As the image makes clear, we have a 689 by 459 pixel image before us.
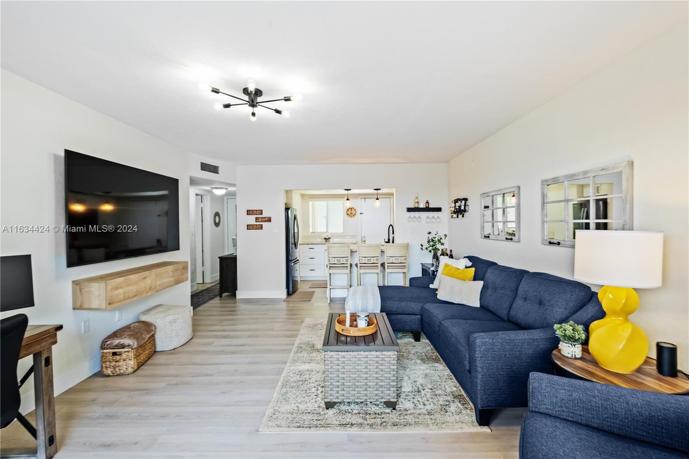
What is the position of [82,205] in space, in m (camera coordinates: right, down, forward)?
(-2.30, -0.21, 2.61)

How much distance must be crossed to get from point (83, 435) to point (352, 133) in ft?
11.9

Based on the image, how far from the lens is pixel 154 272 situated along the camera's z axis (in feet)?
10.9

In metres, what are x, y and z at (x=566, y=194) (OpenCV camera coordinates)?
(1.92, -0.30, 2.58)

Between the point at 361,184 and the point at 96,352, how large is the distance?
14.3ft

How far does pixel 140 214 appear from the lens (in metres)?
3.29

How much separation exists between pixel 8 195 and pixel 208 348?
2.24m

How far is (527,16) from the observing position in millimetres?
1592

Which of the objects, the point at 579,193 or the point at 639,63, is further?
the point at 579,193

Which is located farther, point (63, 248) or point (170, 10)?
point (63, 248)

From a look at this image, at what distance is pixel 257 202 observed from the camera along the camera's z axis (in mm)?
5715

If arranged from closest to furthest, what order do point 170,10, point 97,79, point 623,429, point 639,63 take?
1. point 623,429
2. point 170,10
3. point 639,63
4. point 97,79

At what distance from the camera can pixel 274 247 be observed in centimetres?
570

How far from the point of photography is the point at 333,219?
818 cm

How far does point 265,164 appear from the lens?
5.62 metres

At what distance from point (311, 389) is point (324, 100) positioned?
8.34 feet

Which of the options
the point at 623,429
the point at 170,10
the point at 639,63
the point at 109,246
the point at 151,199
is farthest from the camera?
the point at 151,199

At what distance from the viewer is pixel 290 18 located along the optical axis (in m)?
1.60

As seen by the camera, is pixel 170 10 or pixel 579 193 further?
pixel 579 193

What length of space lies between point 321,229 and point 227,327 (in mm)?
4433

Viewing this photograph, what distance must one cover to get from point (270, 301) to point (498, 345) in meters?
4.28

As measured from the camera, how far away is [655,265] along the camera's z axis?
1548 mm

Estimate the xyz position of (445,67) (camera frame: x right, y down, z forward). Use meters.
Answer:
(0.72, -1.16, 2.13)
